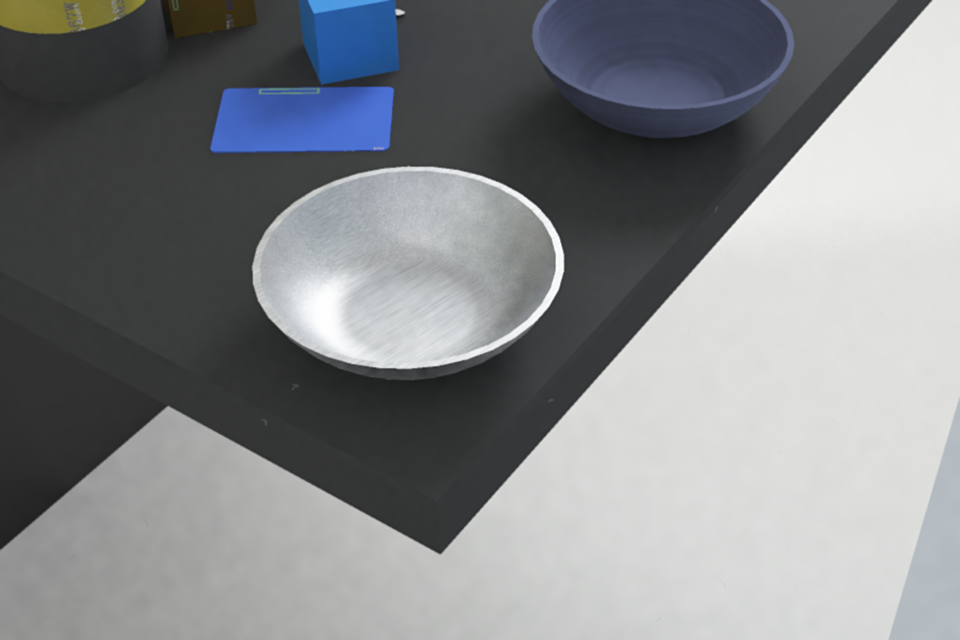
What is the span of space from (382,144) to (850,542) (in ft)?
3.694

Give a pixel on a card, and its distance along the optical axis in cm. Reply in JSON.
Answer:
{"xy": [304, 120], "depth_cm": 72.9}

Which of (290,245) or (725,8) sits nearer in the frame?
(290,245)

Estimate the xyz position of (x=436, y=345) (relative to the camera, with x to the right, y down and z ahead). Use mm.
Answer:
(-18, 10, 605)

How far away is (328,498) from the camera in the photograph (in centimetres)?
173.9

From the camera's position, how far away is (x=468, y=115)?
0.732m

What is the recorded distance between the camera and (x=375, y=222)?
25.43 inches

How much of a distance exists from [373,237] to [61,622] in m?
1.114

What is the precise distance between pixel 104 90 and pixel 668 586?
3.480ft

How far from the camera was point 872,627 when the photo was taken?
159.5 cm

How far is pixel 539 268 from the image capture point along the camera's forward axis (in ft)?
2.008

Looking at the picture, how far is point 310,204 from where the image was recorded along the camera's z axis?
0.632 m

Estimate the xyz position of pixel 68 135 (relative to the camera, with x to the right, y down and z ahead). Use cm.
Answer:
(-20.1, -9.0, 72.4)

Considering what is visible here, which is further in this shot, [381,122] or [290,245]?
[381,122]

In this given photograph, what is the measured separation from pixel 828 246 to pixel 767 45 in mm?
1384

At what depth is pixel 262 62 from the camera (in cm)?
77.0

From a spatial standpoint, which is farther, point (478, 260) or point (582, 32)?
point (582, 32)

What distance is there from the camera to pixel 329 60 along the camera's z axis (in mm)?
746
